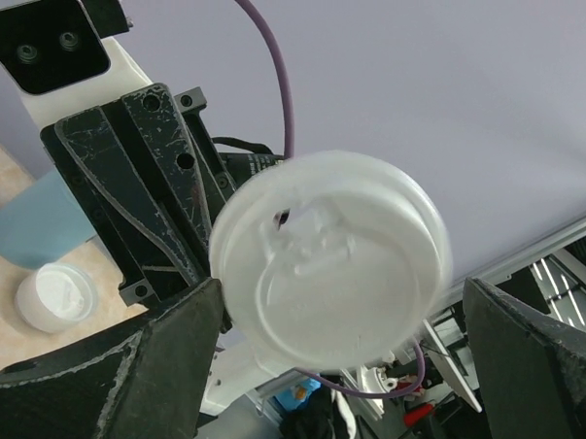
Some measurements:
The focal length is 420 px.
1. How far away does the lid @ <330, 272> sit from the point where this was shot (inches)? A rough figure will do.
6 inches
